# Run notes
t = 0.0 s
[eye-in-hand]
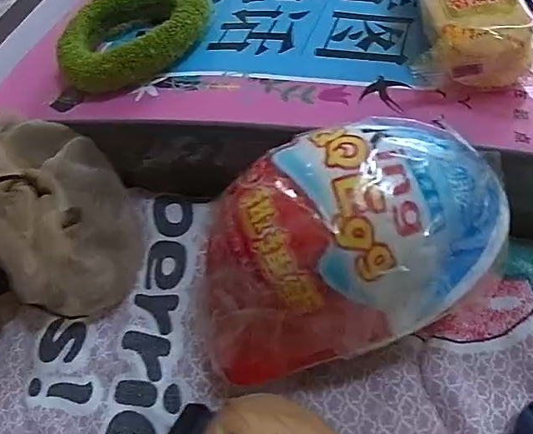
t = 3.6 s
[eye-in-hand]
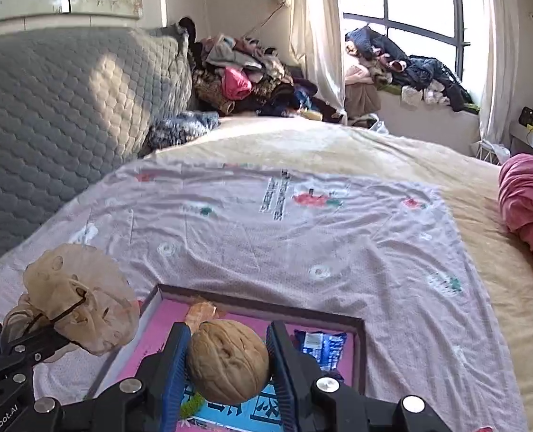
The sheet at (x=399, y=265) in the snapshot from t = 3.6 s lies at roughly 19 inches from the camera.
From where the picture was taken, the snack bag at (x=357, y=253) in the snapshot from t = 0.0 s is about 4 inches away.
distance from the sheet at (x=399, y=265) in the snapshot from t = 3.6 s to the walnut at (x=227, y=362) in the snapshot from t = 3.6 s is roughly 18 inches
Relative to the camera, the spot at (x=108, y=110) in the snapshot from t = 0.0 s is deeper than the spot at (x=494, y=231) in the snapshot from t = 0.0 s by 4 inches.
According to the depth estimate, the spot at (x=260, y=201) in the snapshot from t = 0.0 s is 4 inches from the camera.
